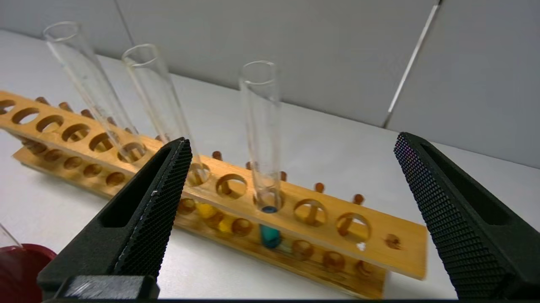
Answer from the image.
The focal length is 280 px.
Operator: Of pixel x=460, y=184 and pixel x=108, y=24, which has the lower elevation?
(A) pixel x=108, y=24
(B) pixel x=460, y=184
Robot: A
